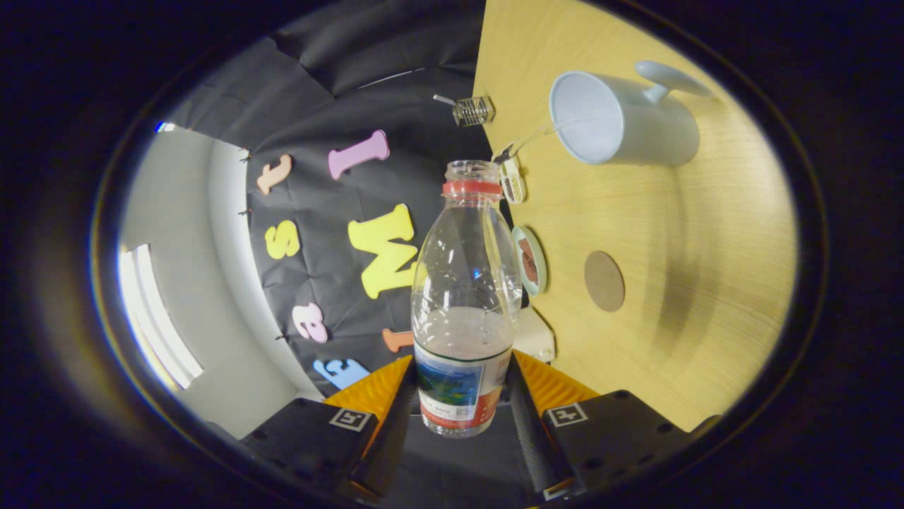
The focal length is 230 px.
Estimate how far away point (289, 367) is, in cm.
148.3
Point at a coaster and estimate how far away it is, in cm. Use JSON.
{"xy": [604, 281], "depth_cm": 33.0}
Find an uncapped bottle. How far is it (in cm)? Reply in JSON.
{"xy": [465, 297], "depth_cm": 10.5}
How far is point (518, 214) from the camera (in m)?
0.645
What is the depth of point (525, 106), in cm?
34.9
